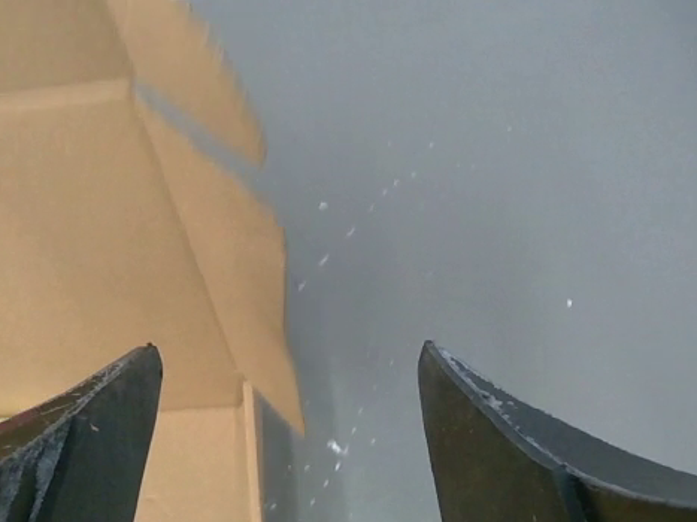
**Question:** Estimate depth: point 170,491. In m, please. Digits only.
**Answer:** 0.334

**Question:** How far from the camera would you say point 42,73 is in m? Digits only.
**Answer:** 0.159

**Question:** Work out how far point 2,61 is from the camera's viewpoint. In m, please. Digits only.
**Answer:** 0.155

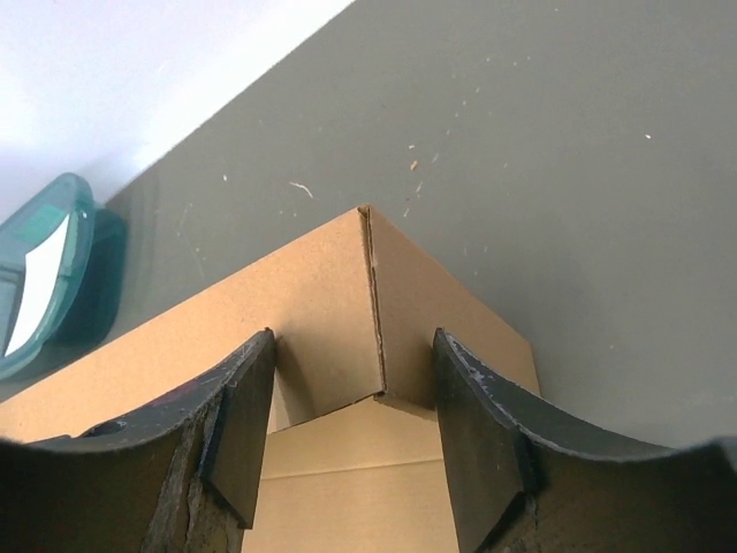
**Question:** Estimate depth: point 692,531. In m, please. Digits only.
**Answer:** 0.039

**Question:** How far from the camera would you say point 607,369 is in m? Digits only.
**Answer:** 0.246

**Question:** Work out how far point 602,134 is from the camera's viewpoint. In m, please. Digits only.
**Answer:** 0.287

